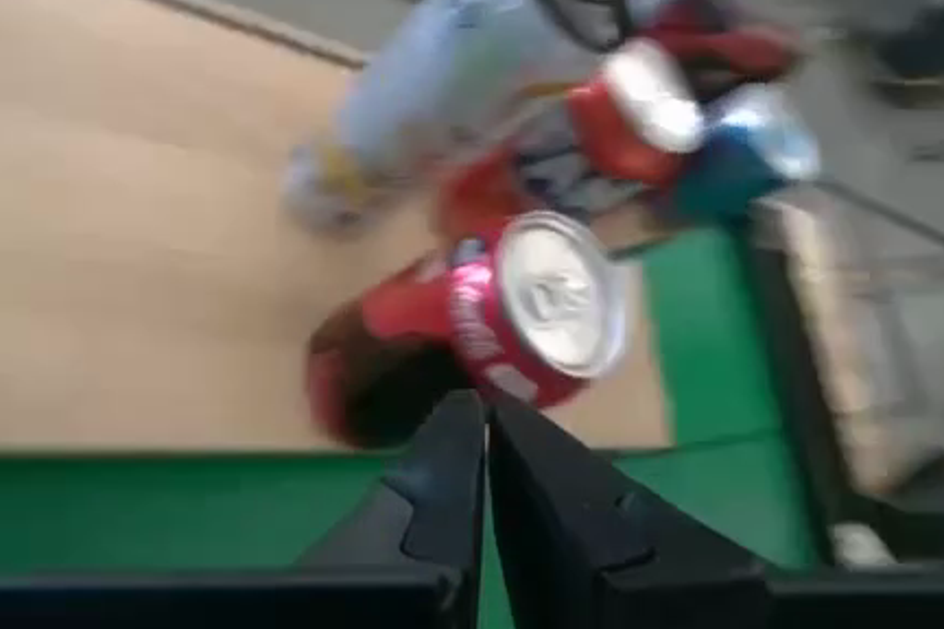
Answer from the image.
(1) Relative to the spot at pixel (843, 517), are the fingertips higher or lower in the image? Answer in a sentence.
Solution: The fingertips are higher in the image.
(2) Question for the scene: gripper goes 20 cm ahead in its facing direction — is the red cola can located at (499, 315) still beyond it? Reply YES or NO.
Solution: NO
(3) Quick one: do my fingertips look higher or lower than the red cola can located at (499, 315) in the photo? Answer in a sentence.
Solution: In the photo, the fingertips appear lower than the red cola can located at (499, 315).
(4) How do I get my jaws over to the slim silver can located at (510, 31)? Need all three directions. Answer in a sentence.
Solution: Expressed in the hand's own frame, the displacement to the slim silver can located at (510, 31) is 1.6 cm to the right, 5.9 cm up and 12.7 cm forward.
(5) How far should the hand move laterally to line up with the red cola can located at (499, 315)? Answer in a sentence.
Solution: The lateral shift required before the jaws line up with the red cola can located at (499, 315) is 1.2 cm to the right.
